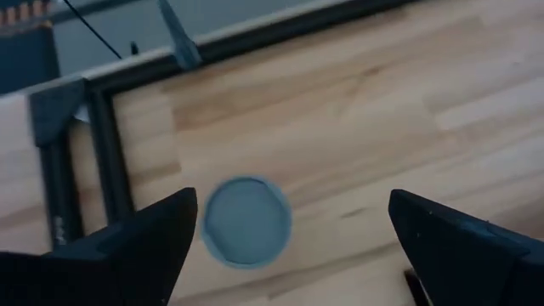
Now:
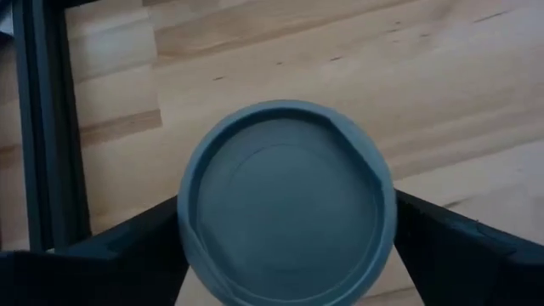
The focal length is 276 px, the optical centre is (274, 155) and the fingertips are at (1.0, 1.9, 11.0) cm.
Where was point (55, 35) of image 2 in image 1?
[110, 117]
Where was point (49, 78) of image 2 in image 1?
[112, 147]
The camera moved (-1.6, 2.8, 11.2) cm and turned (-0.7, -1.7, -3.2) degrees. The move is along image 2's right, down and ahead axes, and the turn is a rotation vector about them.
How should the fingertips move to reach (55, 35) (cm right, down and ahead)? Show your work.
In image 1: (110, 117)
Lens distortion: small
With the camera's turn undone = (110, 117) rotated by (0.7, 1.7, 3.2) degrees = (123, 105)
Parallax in y = 105 - 35 = 70 px
Pixels from centre = 105 - 155 = -50 px
Depth = (focal length * move down - pixels from centre * move ahead) / parallax = (276 * 2.8 - (-50) * 11.2) / 70 = (772.8 - (-560)) / 70 = 1332.8 / 70 = 19.0 cm
Right of the camera: about -15.2 cm
Down from the camera: about -8.4 cm
From the fingertips = (right, down, depth) - fingertips = (-15.2, -8.4, 19.0) - (1.0, 1.9, 11.0) = (-16.2, -10.3, 8.0) cm
Between the fingers? no
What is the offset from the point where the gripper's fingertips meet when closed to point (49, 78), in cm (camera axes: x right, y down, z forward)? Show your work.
In image 1: (112, 147)
Lens distortion: small
With the camera's turn undone = (112, 147) rotated by (0.7, 1.7, 3.2) degrees = (124, 135)
Parallax in x = 124 - 49 = 75 px
Pixels from centre = 124 - 274 = -150 px
Depth = (focal length * move right - pixels from centre * move ahead) / parallax = (276 * (-1.6) - (-150) * 11.2) / 75 = (-441.6 - (-1680)) / 75 = 1238.4 / 75 = 16.5 cm
Right of the camera: about -13.6 cm
Down from the camera: about -4.7 cm
From the fingertips = (right, down, depth) - fingertips = (-13.6, -4.7, 16.5) - (1.0, 1.9, 11.0) = (-14.6, -6.6, 5.5) cm
Between the fingers? no
